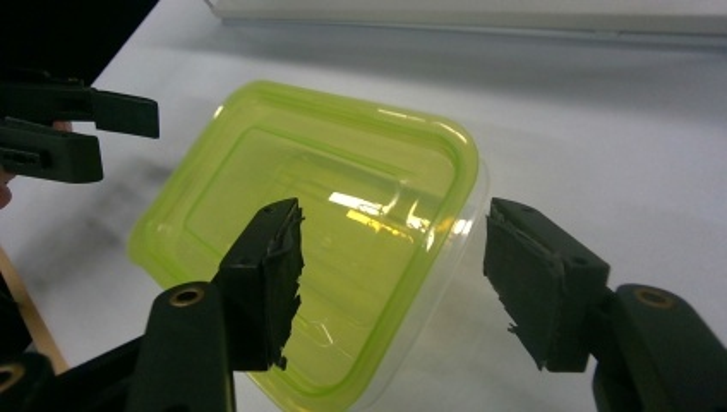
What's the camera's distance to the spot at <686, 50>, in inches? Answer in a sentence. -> Measured from the camera, the spot at <686, 50> is 6.2 inches away.
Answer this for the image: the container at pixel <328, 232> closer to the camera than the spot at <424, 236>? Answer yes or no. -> no
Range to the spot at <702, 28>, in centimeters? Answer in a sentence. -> Measured from the camera, the spot at <702, 28> is 15.1 centimeters away.
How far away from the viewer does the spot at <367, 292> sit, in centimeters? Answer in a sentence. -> Relative to the camera, the spot at <367, 292> sits at a depth of 17.7 centimeters.
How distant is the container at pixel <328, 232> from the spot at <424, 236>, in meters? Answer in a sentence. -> The straight-line distance between the spot at <424, 236> and the container at pixel <328, 232> is 0.055 meters.
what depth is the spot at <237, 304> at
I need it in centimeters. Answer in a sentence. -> Seen from the camera, the spot at <237, 304> lies at a depth of 7.2 centimeters.
